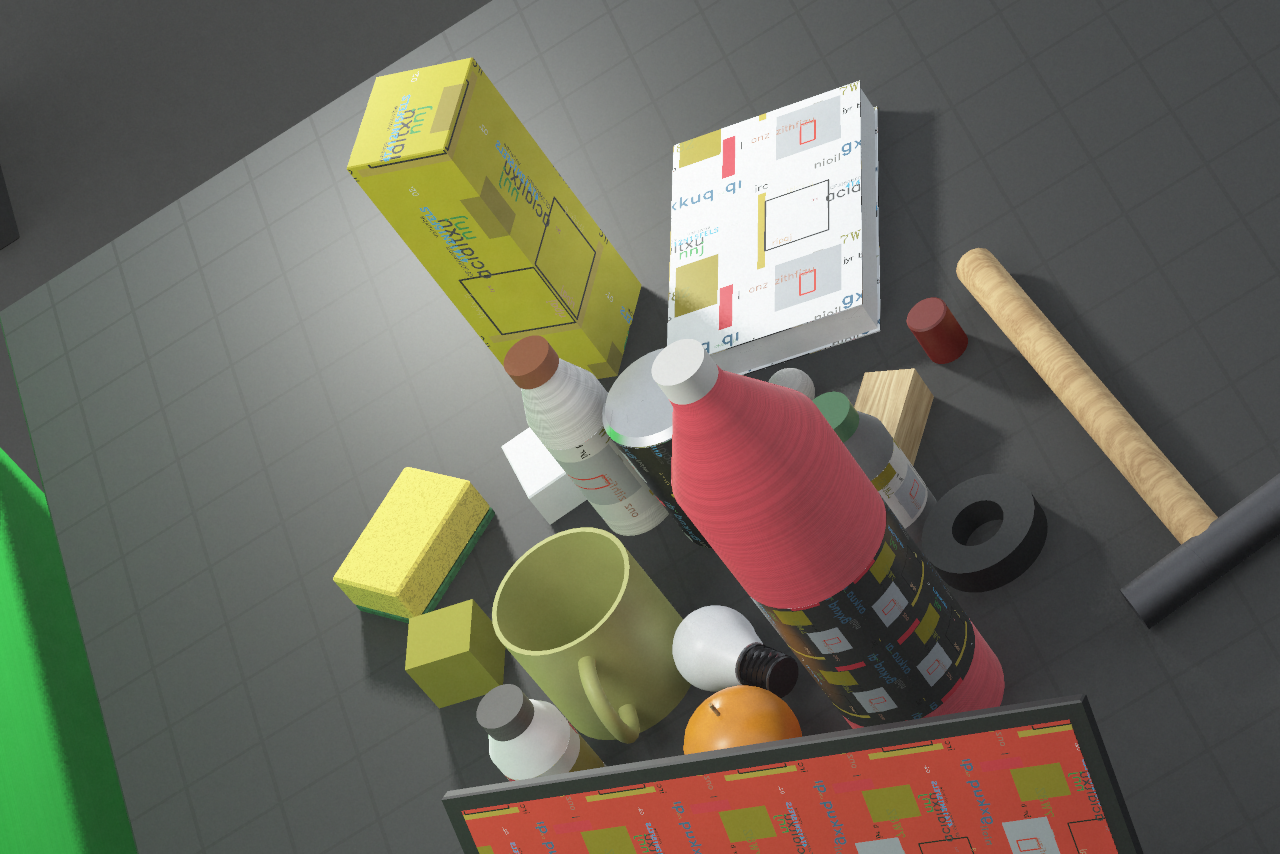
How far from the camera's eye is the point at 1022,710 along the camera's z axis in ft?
6.39

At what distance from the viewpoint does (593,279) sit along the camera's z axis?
100.20 inches

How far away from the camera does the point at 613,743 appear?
236.1 centimetres

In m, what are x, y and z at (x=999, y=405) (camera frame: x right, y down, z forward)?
(0.210, -0.013, 2.382)

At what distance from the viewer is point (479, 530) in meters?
2.52

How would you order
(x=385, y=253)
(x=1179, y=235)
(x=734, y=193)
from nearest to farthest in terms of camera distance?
(x=1179, y=235) < (x=734, y=193) < (x=385, y=253)

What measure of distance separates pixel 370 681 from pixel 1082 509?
0.47 meters

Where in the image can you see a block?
(454, 653)

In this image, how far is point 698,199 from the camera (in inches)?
101.68

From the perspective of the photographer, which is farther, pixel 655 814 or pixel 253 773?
pixel 253 773

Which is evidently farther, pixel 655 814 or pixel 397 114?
pixel 397 114

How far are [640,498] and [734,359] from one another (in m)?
0.12

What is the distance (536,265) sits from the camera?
2486mm

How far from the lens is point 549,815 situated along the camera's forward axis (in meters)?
2.08

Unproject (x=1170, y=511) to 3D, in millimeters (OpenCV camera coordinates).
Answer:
(291, 46, 2235)

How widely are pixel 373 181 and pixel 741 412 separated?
456mm

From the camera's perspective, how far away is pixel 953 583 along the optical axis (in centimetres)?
230.3

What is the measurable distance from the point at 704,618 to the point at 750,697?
81mm
